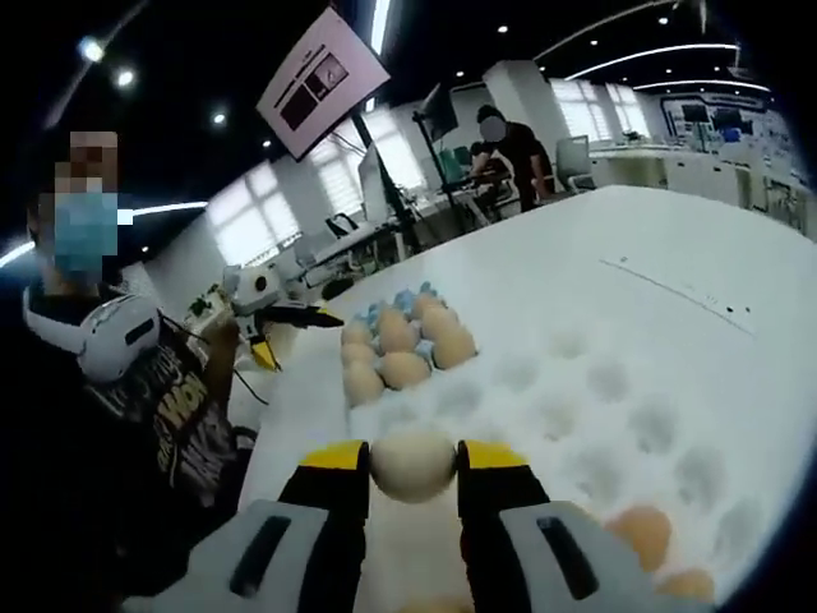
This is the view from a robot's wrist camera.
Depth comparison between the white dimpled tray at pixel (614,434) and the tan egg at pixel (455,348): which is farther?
the tan egg

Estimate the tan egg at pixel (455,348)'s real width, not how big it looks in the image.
approximately 4.2 centimetres

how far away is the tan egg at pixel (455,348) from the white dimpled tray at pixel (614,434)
approximately 16.3 centimetres

